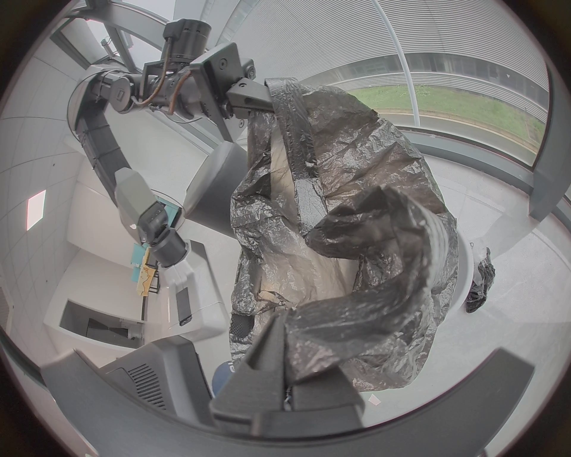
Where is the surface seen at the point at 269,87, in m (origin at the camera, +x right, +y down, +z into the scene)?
(-0.015, -0.127, 0.109)

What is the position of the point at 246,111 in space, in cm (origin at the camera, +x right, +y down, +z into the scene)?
(-4.0, -11.9, 13.1)

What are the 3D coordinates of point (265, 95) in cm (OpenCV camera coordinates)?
(-1.8, -12.0, 11.2)

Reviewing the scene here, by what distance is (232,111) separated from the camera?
133 millimetres

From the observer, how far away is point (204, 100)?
0.116 meters

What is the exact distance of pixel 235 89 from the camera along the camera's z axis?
111 millimetres

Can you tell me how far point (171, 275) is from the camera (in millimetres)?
299

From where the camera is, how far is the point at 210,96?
110 millimetres

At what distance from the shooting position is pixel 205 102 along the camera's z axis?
0.119 m

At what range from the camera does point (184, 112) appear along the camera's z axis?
0.138m

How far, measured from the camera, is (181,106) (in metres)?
0.129

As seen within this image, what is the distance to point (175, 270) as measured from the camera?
0.304 m
